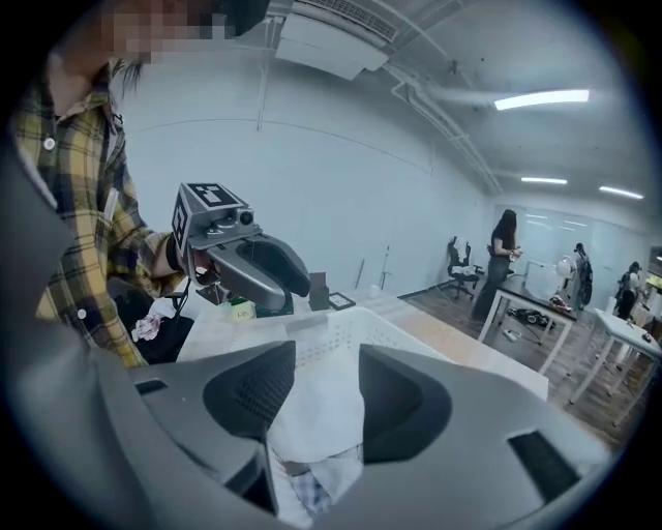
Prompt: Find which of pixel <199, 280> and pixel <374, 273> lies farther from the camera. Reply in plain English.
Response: Pixel <374, 273>, it's more distant.

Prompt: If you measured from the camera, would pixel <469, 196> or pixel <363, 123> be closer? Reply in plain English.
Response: Pretty sure it's pixel <363, 123>.

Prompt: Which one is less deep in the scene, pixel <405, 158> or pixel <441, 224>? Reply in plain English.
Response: I'd say pixel <405, 158>.

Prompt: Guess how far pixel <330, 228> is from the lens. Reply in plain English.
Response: About 160 centimetres from the camera.

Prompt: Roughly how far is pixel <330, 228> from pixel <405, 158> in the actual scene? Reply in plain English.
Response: Around 152 centimetres, point to point.

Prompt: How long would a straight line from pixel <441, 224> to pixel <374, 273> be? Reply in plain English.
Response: Close to 171 centimetres.

